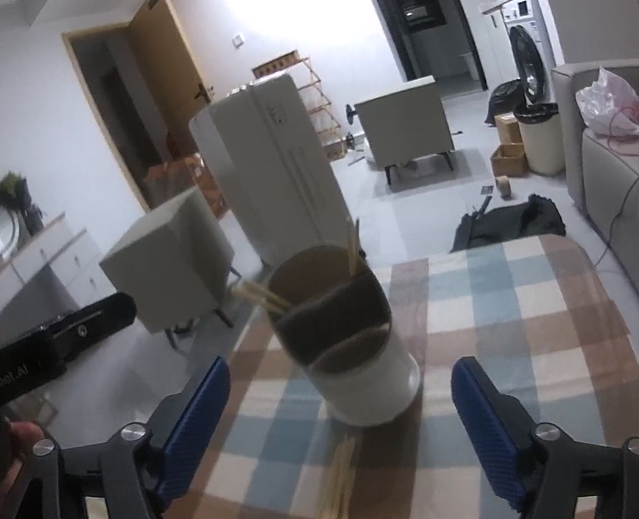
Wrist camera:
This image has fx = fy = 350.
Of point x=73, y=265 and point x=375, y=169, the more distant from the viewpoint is point x=375, y=169.
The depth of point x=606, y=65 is 629 millimeters.
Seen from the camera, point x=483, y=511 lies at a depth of 220 millimeters.
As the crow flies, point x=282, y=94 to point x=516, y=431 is 1061 millimeters.
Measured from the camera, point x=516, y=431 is 75 millimeters away.
